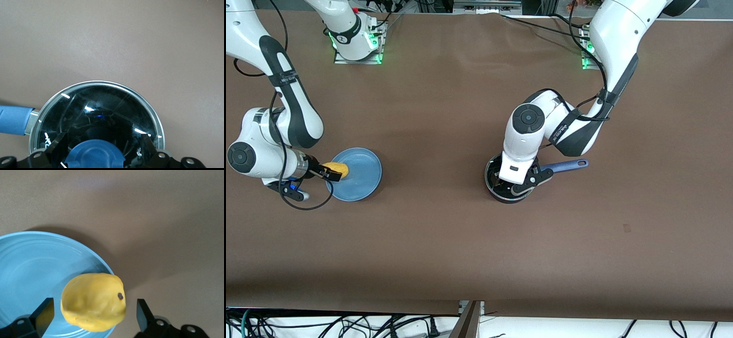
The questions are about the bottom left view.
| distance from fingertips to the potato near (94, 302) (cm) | 3 |
